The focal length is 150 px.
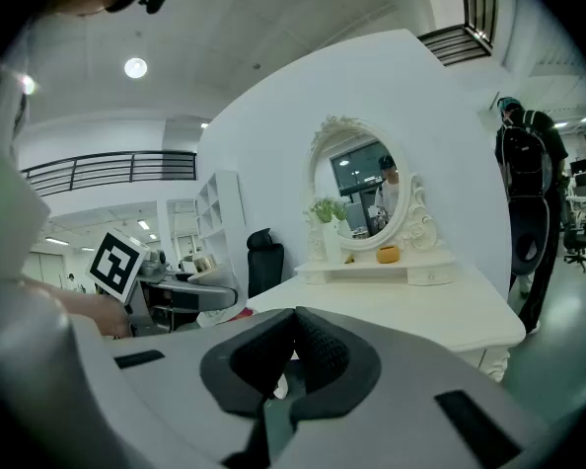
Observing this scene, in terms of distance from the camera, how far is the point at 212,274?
7.00 inches

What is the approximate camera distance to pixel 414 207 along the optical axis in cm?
48.9

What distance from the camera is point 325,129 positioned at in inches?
26.84

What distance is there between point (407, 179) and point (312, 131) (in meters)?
0.665

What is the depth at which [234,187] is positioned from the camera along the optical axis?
157.4 centimetres

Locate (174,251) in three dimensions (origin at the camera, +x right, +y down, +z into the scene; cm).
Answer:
(-263.5, 37.3, 281.5)

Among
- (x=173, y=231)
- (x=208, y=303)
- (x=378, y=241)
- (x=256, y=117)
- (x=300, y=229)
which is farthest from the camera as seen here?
(x=173, y=231)

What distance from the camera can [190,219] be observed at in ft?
10.823

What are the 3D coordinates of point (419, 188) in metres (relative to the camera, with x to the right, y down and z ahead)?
(0.499, -0.184, 0.463)

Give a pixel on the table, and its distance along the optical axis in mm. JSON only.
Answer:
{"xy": [416, 303], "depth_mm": 348}

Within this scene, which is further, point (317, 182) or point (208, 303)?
point (317, 182)

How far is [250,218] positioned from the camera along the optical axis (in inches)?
59.23

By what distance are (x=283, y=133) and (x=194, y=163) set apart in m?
3.711

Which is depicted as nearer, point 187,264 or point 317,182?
point 317,182

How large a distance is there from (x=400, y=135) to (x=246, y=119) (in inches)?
64.04

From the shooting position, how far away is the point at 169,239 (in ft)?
8.952

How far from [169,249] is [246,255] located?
8.108 ft

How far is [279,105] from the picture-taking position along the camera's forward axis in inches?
40.12
